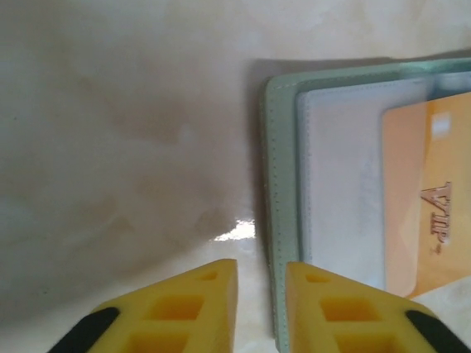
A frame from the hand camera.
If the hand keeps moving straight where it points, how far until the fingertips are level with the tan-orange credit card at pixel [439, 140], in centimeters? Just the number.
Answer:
4.7
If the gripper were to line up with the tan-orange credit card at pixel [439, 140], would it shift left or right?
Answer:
right
